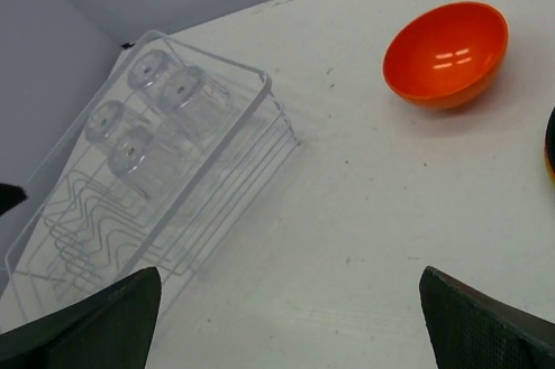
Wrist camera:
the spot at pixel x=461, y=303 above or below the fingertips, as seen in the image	below
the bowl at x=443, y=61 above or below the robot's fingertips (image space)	above
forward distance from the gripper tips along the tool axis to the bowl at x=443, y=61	306 millimeters
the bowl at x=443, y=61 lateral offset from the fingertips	right: 150 millimeters
